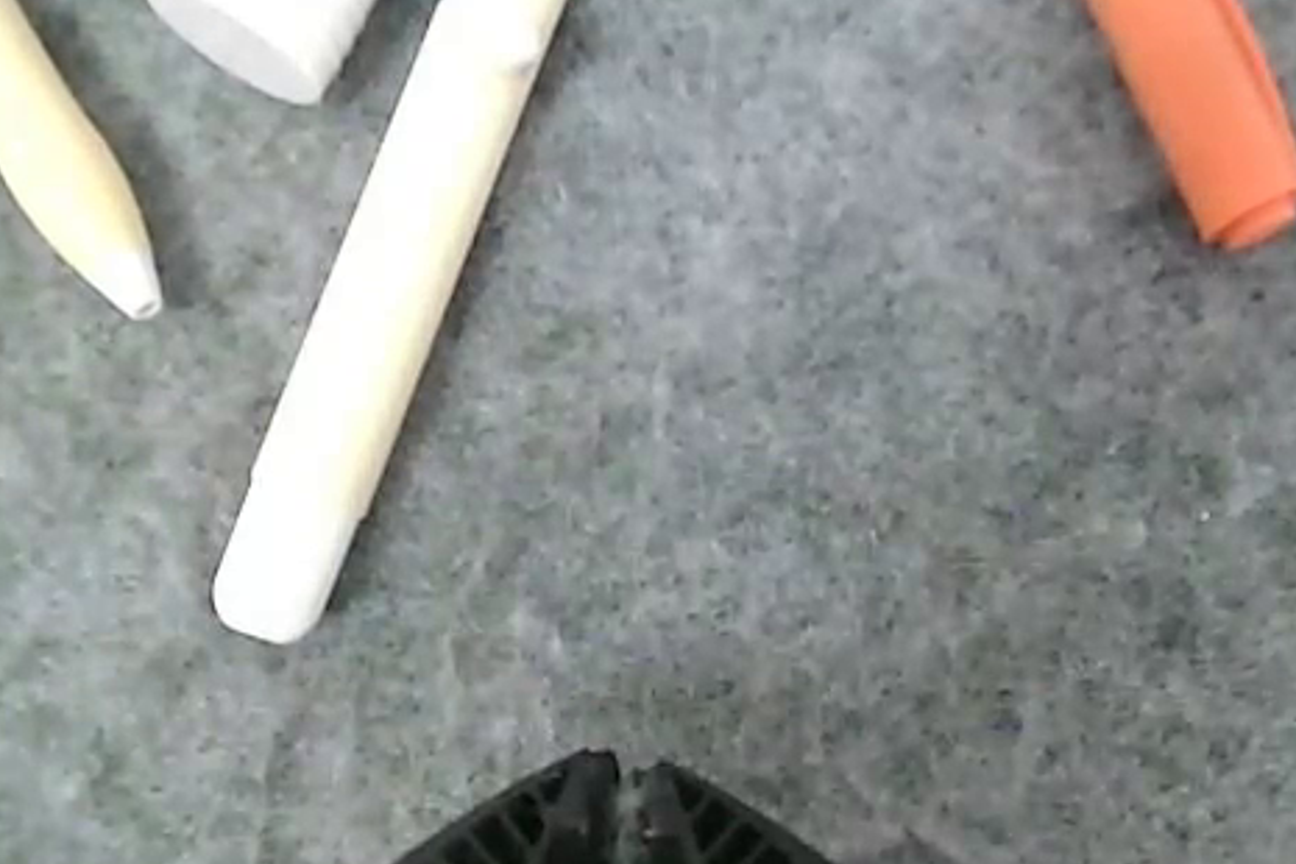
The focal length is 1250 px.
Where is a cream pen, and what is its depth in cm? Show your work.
Pixel: (388, 282)
Endpoints: (342, 245), (453, 290)
Size in pixels = √((453 − 342)² + (290 − 245)²) = 120 px
Physical size ≈ 1.3 cm
Depth = focal length × physical size ÷ size in pixels = 1250 × 1.3 ÷ 120 = 13.5 cm
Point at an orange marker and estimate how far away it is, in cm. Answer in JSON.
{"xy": [1185, 73], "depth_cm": 13.8}
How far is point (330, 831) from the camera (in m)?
0.136
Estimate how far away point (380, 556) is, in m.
0.139
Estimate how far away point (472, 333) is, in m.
0.143
